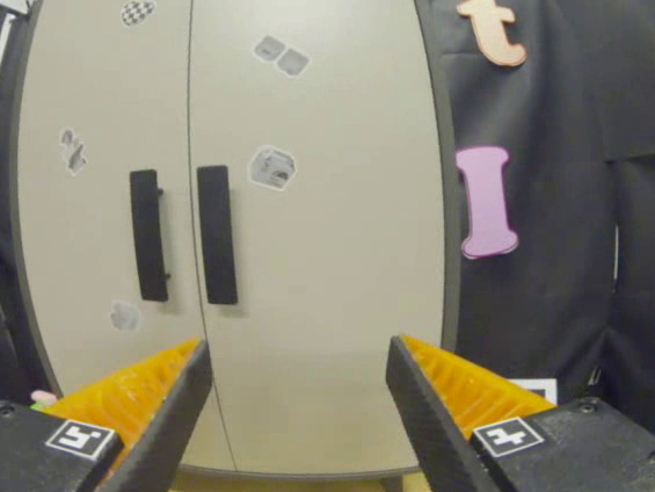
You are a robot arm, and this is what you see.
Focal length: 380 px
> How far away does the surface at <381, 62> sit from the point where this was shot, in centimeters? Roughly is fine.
34cm
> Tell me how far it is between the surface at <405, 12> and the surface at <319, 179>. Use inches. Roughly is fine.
9in
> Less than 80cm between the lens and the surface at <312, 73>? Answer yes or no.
yes
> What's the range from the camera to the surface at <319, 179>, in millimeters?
365mm
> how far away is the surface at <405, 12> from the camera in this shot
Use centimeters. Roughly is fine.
33cm
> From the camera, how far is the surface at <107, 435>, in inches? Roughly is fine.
3in
